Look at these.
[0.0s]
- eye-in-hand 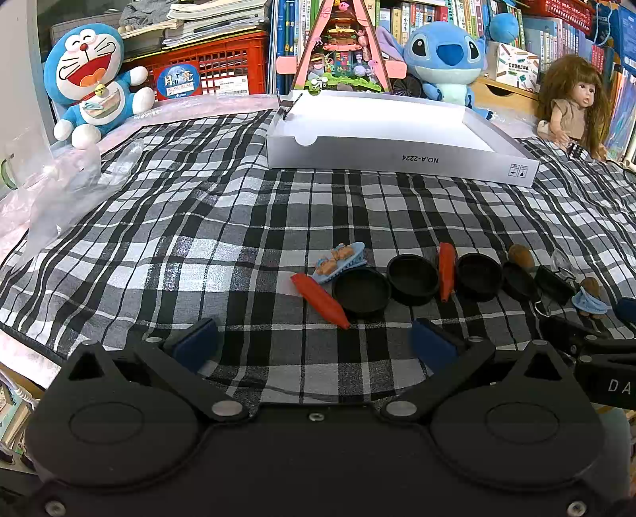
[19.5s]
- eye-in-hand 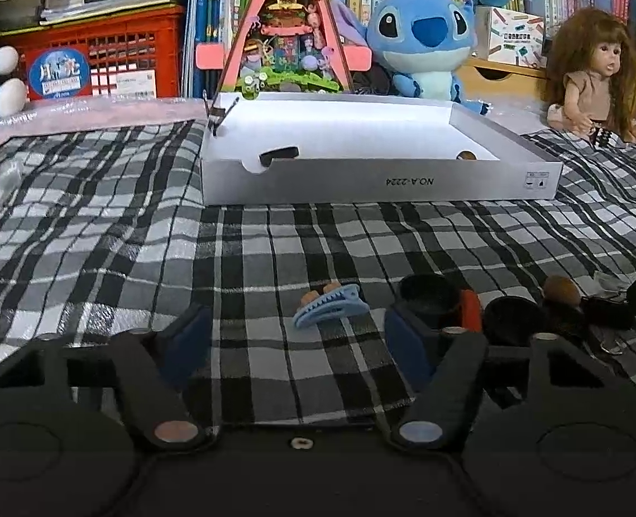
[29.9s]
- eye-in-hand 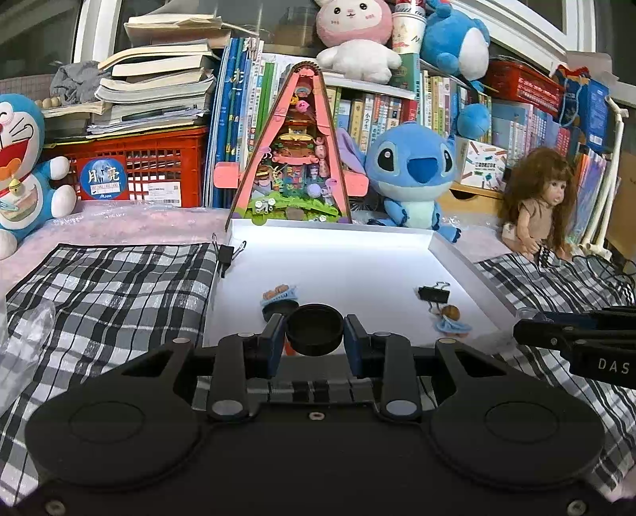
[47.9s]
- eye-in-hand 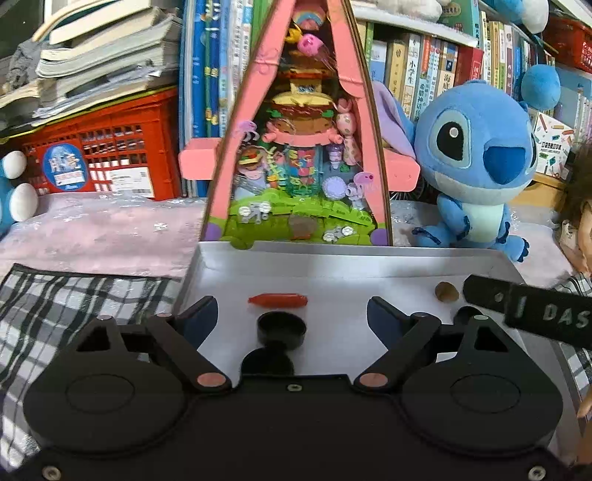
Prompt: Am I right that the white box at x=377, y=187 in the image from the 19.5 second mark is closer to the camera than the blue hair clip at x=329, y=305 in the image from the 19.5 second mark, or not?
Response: no

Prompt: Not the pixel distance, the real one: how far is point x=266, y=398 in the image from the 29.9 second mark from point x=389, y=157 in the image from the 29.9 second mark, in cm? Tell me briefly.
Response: I'd say 35.0 centimetres.

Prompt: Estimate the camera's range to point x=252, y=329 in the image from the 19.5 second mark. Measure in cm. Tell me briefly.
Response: Maybe 18.6 centimetres.

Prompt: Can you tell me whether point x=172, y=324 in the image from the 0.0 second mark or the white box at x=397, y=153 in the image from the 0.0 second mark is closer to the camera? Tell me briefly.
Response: Point x=172, y=324 in the image from the 0.0 second mark sits closer.

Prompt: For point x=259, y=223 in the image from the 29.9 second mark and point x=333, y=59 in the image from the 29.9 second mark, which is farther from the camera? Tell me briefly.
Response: Point x=333, y=59 in the image from the 29.9 second mark is farther.

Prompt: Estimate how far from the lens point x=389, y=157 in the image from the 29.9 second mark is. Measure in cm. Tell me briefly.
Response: Looks like 40.3 centimetres.

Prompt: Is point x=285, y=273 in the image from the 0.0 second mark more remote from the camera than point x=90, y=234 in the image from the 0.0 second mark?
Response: no

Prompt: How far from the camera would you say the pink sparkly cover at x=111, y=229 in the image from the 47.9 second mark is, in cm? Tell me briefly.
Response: Estimated at 26.2 centimetres.

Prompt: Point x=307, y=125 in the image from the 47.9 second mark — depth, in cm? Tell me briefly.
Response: 20.4 centimetres.

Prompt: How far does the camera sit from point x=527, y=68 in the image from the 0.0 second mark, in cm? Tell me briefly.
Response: That's 44.0 centimetres.

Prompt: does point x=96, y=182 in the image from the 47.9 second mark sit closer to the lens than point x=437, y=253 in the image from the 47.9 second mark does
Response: no

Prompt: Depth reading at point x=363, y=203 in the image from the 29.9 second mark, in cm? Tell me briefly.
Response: The depth is 52.7 centimetres.

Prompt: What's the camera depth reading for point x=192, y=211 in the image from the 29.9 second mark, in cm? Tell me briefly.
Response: It's about 43.8 centimetres away.

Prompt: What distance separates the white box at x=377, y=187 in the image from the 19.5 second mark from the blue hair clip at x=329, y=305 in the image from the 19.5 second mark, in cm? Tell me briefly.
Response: ~12.7 centimetres

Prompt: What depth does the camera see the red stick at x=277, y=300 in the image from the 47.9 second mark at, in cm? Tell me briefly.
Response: It's about 20.5 centimetres away.

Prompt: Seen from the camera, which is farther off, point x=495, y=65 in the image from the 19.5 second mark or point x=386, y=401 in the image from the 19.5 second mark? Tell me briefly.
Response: Point x=495, y=65 in the image from the 19.5 second mark sits farther back.

